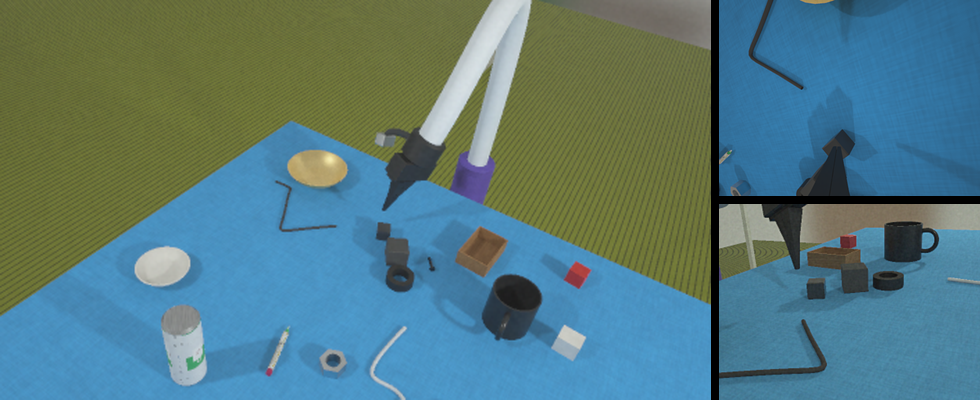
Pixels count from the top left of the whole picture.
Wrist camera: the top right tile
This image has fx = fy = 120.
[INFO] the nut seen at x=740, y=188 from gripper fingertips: 34 cm
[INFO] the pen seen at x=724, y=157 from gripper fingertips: 35 cm
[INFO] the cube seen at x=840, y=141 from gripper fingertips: 3 cm
